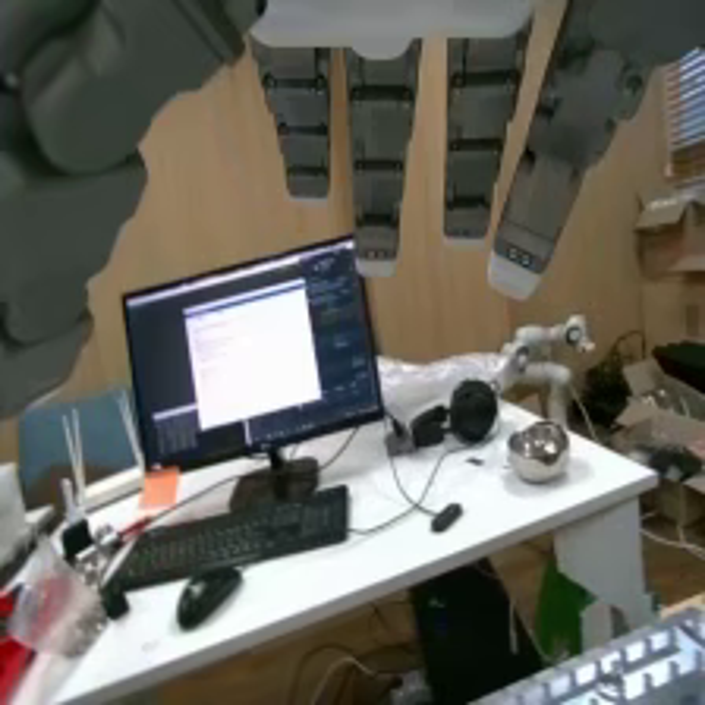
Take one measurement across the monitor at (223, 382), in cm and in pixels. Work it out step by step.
Actual span ≈ 53.9 cm
Edges: (137, 398), (373, 355)
Apparent span = √((373 − 137)² + (398 − 355)²) = 240 px
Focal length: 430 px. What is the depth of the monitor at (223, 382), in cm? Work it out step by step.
Depth = focal length × actual span ÷ apparent span = 430 × 53.9 ÷ 240 = 96.6 cm
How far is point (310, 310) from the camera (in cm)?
98.9
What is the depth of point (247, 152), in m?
2.514
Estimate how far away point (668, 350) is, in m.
2.256
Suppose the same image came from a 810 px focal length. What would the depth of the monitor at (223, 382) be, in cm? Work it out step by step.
Depth = focal length × actual span ÷ apparent span = 810 × 53.9 ÷ 240 = 181.9 cm
